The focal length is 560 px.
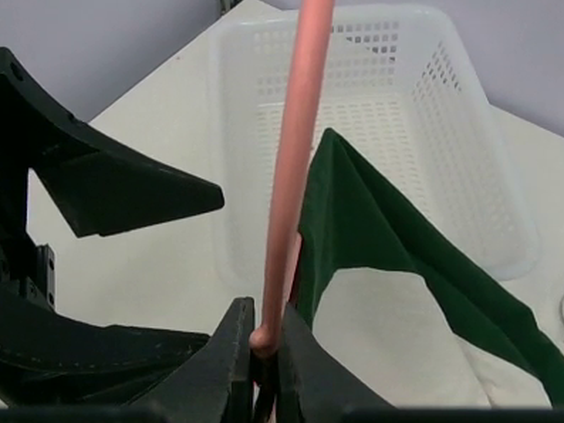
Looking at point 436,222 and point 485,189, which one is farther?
point 436,222

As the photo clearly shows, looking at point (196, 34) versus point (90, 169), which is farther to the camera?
point (196, 34)

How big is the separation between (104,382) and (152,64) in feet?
2.233

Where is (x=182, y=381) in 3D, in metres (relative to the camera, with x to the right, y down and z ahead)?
(-0.016, 0.028, 0.090)

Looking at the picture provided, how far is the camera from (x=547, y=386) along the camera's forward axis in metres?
0.425

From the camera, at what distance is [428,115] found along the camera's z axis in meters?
0.630

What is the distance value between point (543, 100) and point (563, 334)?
0.911 feet

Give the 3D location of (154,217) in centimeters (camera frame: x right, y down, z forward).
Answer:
(-6.4, 0.4, 27.8)

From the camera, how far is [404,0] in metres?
0.667

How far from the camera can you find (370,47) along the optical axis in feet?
2.136

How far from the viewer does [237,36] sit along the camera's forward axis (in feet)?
2.021

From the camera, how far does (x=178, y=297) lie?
21.14 inches

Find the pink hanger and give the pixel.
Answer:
(300, 108)

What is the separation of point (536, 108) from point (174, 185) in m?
0.534

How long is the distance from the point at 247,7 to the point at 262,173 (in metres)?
0.314

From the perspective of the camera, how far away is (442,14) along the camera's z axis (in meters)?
0.615

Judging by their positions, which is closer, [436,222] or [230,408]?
[230,408]

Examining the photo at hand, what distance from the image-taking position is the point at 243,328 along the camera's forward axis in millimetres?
119
